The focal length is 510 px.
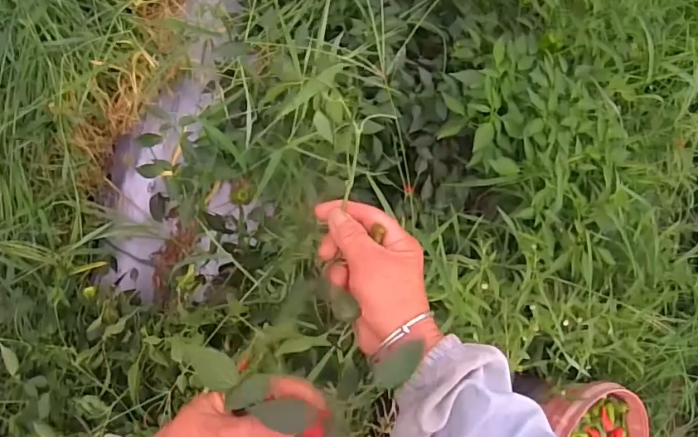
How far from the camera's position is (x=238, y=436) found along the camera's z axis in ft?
1.01

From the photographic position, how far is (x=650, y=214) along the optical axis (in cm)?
83.6

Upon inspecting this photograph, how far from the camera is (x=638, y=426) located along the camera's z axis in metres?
0.94

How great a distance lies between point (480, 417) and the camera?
29.9cm

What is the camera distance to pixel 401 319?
13.75 inches

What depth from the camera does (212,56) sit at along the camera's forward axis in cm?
109.6

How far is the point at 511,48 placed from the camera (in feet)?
2.70

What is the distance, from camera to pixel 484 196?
3.437ft

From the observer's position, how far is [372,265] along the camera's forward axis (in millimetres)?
364
